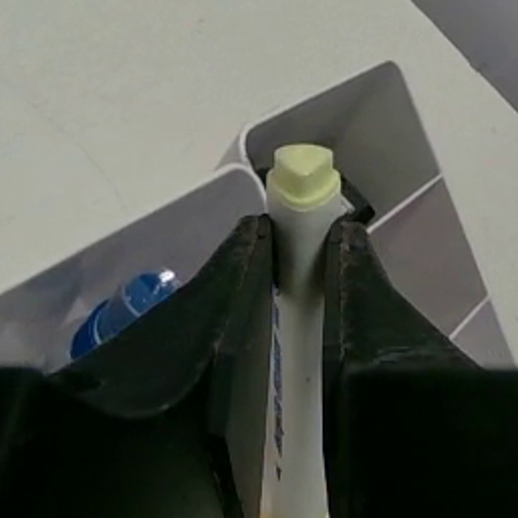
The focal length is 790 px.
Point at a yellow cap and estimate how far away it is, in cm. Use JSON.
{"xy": [303, 180], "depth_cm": 13.7}
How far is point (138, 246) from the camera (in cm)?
21.8
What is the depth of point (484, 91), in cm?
58.7
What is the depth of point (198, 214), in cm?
23.7
